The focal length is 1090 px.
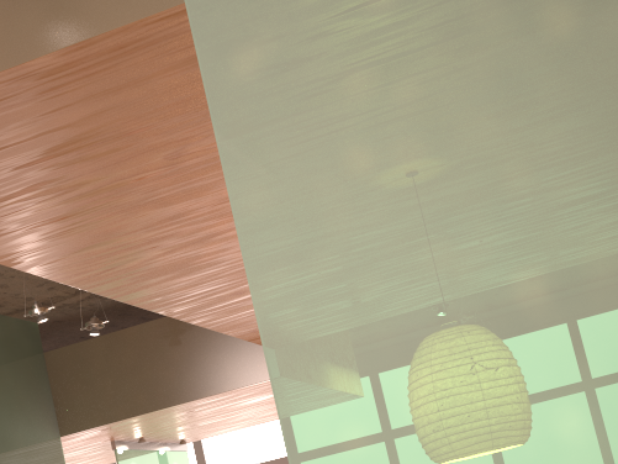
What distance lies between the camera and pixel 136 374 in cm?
696

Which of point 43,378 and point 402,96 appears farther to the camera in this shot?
point 43,378

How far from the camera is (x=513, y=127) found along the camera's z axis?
1100 millimetres

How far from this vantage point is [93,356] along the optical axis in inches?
279

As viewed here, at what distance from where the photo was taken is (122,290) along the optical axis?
459 cm

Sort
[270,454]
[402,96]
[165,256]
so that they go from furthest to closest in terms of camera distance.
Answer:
1. [270,454]
2. [165,256]
3. [402,96]

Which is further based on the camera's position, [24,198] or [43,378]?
[43,378]

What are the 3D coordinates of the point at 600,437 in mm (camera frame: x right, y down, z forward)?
(277, 194, 1013)

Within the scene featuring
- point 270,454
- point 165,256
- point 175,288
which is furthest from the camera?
point 270,454

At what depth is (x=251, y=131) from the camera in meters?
1.18

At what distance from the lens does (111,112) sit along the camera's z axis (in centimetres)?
290

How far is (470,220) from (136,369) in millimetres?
6080

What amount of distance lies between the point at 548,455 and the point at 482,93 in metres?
0.37

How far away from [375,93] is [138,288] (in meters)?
3.57

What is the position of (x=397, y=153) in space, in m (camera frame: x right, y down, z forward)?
(0.09, -0.08, 1.13)

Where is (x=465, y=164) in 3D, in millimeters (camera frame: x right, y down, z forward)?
(157, -66, 1106)

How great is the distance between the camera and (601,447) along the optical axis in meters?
1.01

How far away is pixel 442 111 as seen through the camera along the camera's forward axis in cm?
112

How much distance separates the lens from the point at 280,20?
1.20 metres

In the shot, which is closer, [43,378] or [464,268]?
[464,268]

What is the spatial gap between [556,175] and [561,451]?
10.6 inches

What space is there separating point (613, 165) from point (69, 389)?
639 cm

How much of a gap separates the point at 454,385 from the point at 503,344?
0.06 metres
